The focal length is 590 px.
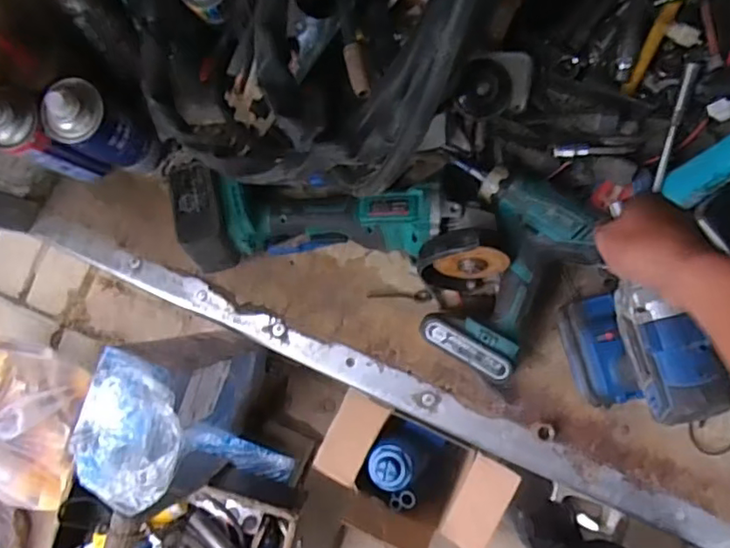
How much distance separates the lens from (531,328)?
2.196ft

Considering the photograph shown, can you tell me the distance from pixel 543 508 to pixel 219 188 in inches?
25.82

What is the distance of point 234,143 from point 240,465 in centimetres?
51.8

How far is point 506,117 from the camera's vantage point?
0.642 meters

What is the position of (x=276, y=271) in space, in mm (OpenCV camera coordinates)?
(-106, -3, 707)

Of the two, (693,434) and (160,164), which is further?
(160,164)

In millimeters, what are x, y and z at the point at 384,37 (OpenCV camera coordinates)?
(21, -254, 634)

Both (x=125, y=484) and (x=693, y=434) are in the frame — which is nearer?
(x=125, y=484)

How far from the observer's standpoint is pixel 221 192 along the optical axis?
63.8 centimetres

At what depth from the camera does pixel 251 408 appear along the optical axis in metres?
0.986

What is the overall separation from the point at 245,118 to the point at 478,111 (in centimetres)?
24.6

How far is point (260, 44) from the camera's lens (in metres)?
0.556

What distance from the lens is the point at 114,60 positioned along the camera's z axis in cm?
62.6

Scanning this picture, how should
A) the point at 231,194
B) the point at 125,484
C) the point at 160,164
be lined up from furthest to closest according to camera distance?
the point at 160,164, the point at 231,194, the point at 125,484

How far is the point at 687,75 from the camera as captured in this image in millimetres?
577

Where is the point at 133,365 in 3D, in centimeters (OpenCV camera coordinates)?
(-23.6, 9.3, 60.1)

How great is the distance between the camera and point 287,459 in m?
0.936

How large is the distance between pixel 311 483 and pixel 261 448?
0.109m

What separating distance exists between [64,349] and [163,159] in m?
0.487

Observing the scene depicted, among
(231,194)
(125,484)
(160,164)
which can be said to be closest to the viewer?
(125,484)

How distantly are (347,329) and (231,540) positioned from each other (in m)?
0.403

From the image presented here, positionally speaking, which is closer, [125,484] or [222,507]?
[125,484]

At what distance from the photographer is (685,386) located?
17.05 inches
